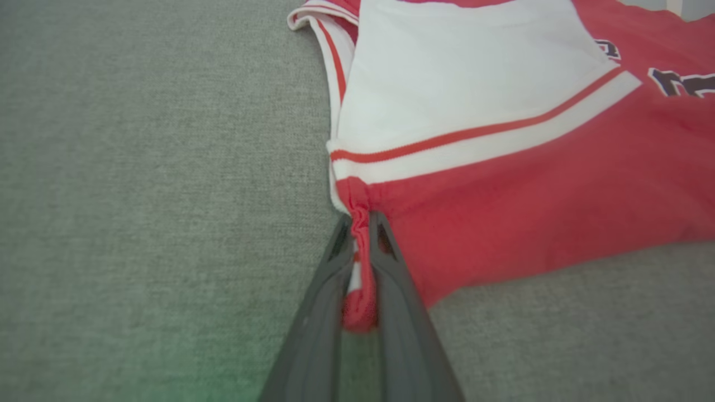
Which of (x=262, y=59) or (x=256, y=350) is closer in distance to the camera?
(x=256, y=350)

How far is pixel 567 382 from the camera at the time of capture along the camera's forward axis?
0.086 metres

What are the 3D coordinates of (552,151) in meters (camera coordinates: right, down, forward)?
(0.086, -0.028, 0.118)

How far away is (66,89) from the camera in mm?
118

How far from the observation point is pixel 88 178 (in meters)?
0.100

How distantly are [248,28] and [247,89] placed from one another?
47 millimetres

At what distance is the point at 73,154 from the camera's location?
0.104 metres

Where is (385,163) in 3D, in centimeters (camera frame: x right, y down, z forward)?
(1.1, -2.0, 10.7)

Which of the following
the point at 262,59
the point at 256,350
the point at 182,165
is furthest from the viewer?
the point at 262,59

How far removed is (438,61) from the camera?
13.5cm

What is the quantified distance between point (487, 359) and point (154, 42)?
0.205 metres

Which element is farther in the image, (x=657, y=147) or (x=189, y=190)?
(x=657, y=147)

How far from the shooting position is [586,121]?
4.98 inches

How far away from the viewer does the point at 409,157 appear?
109mm

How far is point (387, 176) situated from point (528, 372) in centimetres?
8.2

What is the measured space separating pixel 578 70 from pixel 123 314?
0.229 metres

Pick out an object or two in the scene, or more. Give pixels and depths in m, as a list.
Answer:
- white sleeve (458, 83): 0.130 m
- grey fabric counter (139, 195): 0.098 m
- shirt (559, 190): 0.110 m

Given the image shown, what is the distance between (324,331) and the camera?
0.206 ft
